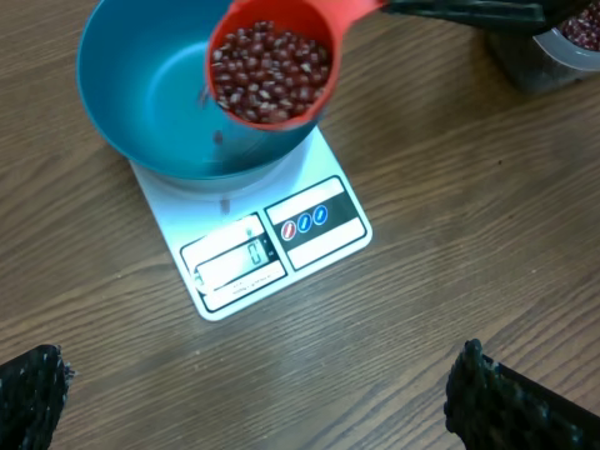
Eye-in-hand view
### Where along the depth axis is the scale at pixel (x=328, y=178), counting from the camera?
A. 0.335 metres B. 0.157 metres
A

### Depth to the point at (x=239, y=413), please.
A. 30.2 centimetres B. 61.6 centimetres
A

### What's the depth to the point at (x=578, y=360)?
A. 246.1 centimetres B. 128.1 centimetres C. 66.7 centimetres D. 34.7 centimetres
D

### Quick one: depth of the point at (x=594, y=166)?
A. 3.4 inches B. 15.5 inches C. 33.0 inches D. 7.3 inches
B

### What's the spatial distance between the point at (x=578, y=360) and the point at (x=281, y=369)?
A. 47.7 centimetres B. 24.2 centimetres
B

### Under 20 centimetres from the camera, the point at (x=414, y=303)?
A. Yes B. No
B

